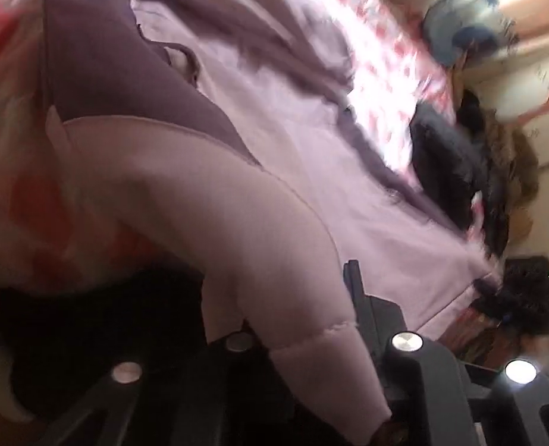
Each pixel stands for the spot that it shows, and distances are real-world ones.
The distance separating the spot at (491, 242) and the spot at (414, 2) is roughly 1.066 m.
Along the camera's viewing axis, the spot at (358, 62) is 0.799 m out.
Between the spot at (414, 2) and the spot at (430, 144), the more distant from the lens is the spot at (414, 2).
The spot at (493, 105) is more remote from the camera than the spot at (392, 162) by 0.952 m.
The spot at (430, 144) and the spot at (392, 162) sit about 0.177 m from each other.
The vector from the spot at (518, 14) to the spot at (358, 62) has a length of 1.050 m.
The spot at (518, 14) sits 1.146 m from the camera.
